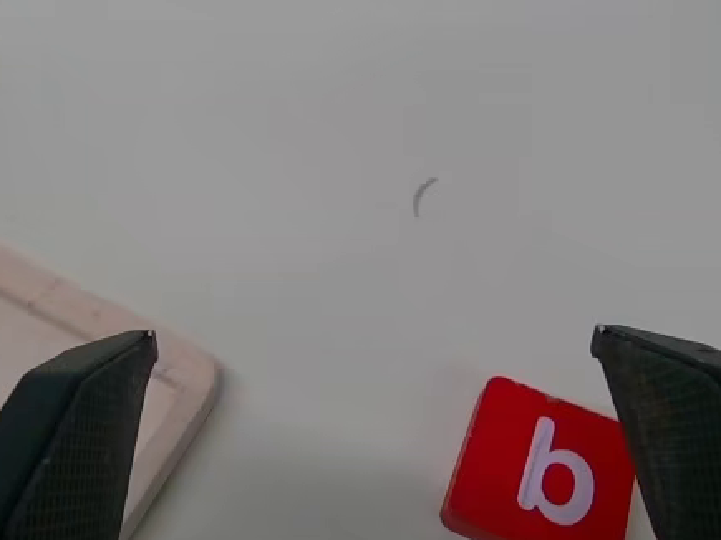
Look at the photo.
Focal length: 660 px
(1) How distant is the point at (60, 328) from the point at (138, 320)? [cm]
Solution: Around 1.8 centimeters.
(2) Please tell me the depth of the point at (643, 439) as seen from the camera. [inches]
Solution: Maybe 3.7 inches.
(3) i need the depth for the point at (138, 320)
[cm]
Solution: It's 14.8 centimeters away.
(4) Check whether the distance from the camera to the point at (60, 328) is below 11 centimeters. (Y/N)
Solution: N
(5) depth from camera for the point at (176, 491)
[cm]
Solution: I'd say 12.9 centimeters.
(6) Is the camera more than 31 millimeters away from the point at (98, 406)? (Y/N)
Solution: Y
